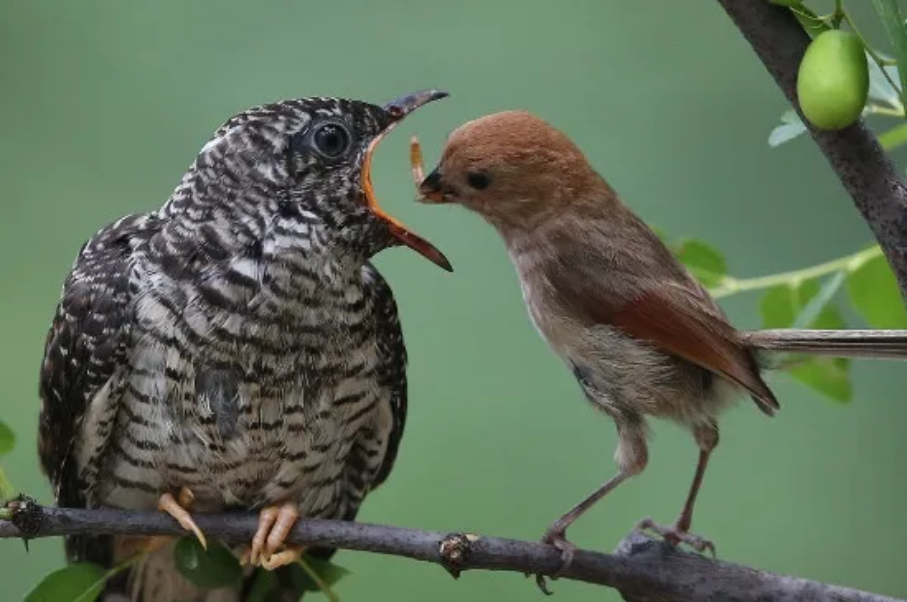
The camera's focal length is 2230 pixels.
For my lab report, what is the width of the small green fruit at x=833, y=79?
0.5 in

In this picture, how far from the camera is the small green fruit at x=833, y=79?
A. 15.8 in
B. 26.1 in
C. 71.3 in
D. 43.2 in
A

